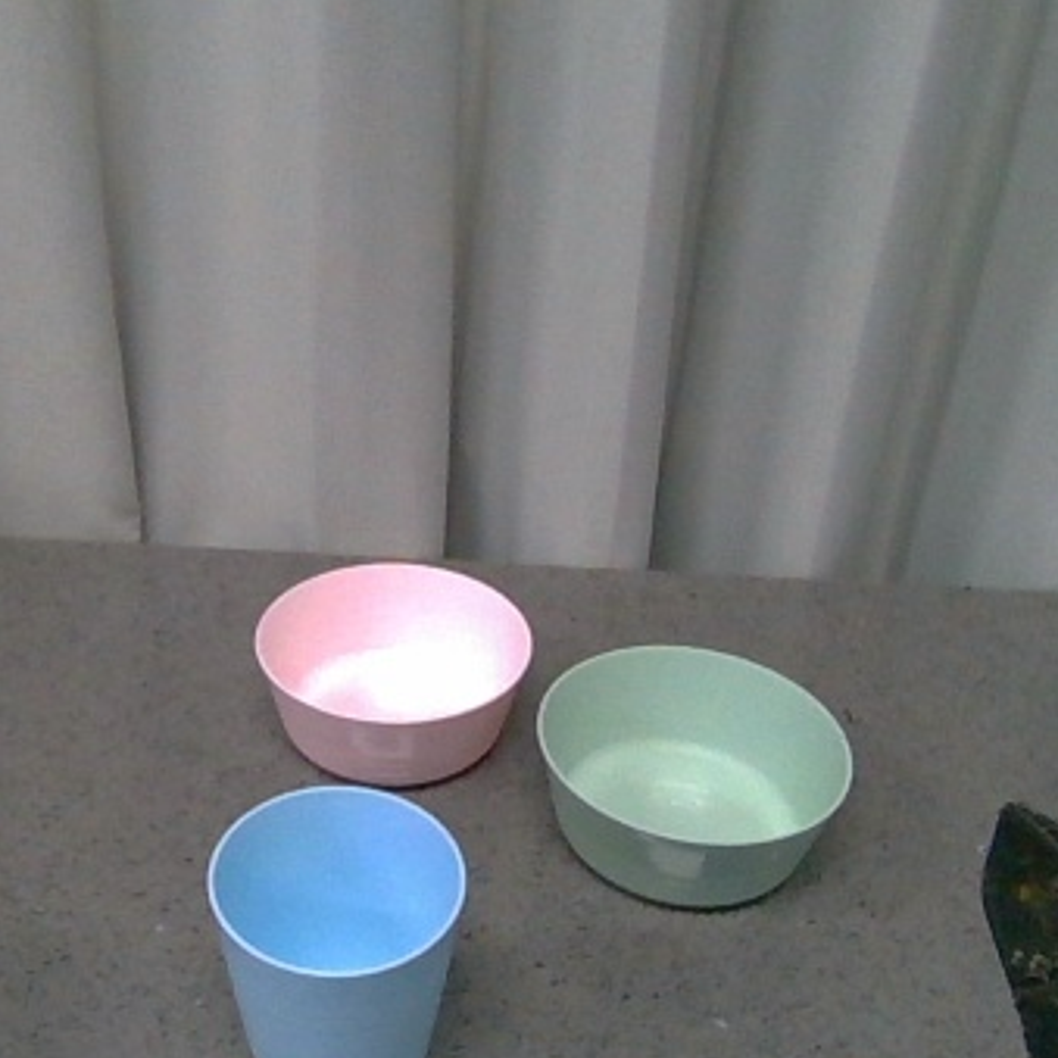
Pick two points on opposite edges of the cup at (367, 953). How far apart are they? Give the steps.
Real size ≈ 6.3 cm
Edge pixels: (226, 953), (450, 953)
Size in the image = 450 - 226 = 224 px
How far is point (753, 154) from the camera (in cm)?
59.6
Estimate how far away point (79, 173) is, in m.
0.59
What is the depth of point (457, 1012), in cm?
42.3
